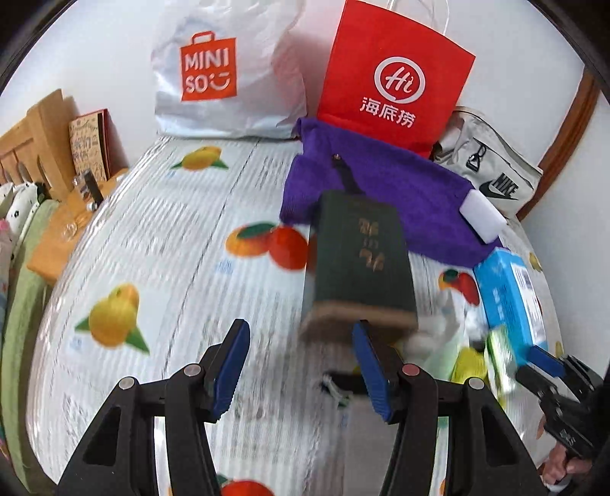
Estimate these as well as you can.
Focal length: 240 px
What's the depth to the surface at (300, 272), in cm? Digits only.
22.0
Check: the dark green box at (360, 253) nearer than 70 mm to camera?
nope
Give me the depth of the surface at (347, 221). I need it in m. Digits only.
0.182
